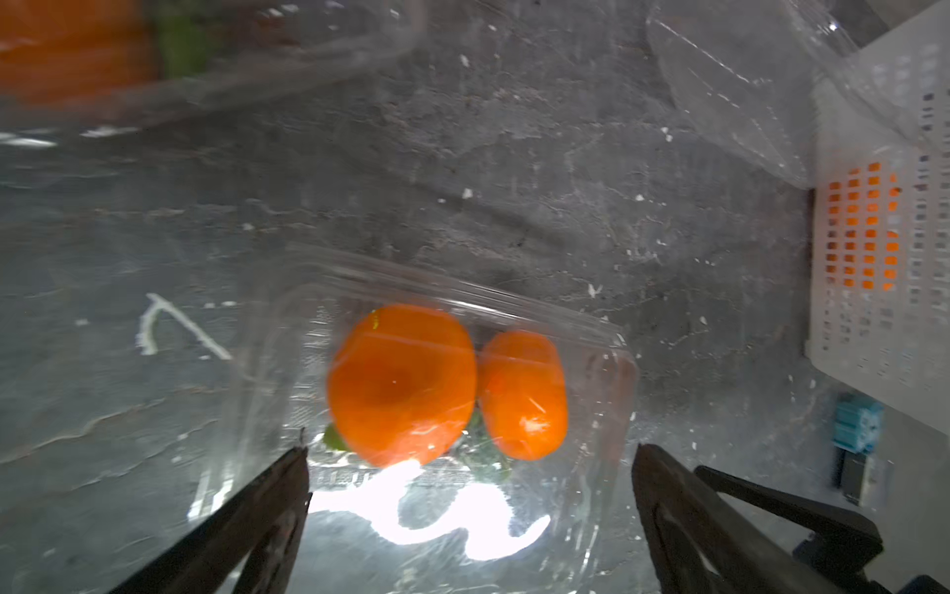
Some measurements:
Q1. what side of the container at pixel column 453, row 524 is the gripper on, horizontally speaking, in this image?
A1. Right.

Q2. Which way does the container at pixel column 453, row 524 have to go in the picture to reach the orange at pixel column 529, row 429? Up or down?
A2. Up.

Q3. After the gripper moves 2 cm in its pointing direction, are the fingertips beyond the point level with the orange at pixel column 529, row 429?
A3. No.

